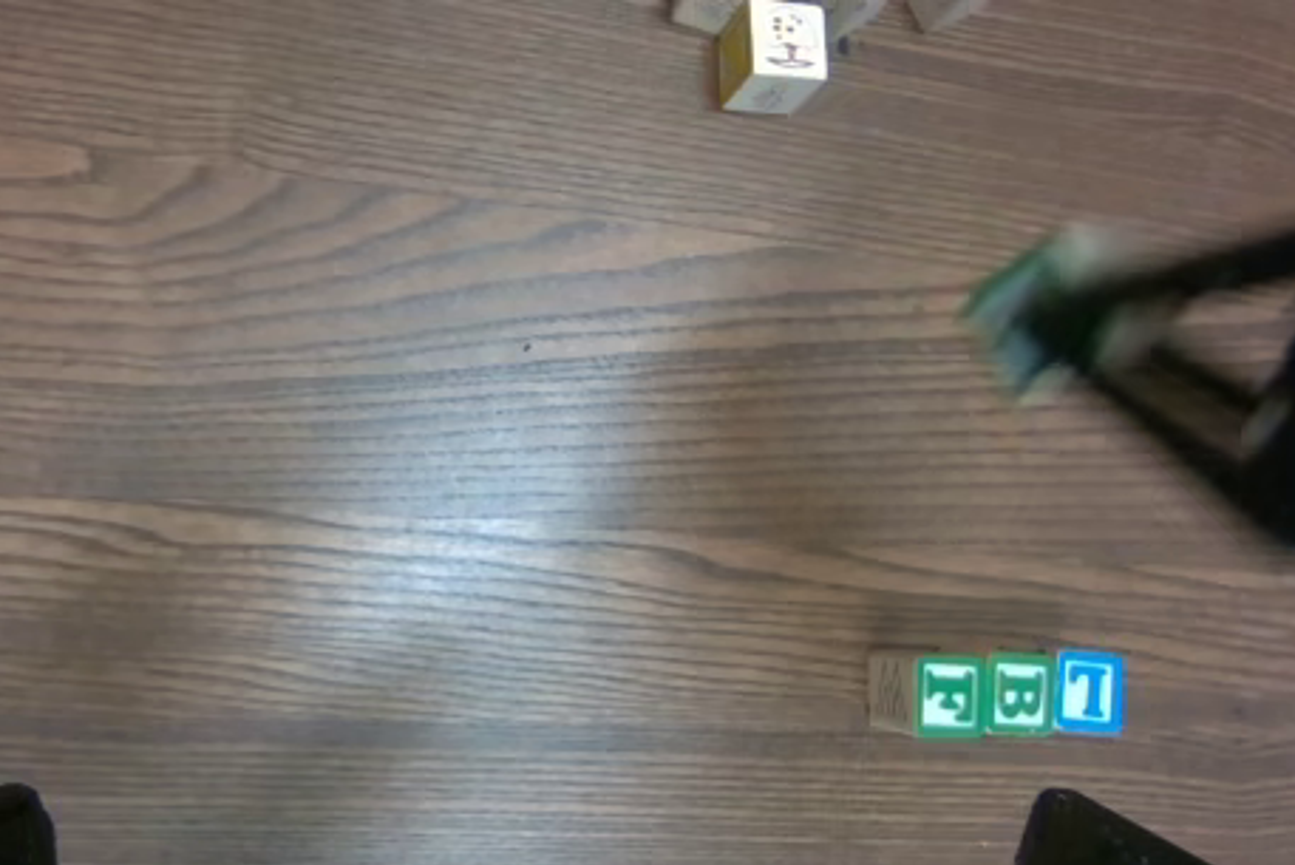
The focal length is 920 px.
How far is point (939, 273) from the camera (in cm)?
38.4
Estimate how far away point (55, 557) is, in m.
0.305
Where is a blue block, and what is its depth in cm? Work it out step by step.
Pixel: (1092, 670)
Edges: (1089, 650), (1089, 733)
Span in the image = 733 − 650 = 83 px
Physical span ≈ 3.0 cm
Depth = focal length × physical span / span in the image = 920 × 3.0 / 83 = 33.3 cm
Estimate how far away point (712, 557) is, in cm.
35.4
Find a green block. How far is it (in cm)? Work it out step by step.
Pixel: (947, 699)
Edges: (950, 656), (950, 738)
Span in the image = 738 − 656 = 82 px
Physical span ≈ 3.0 cm
Depth = focal length × physical span / span in the image = 920 × 3.0 / 82 = 33.7 cm
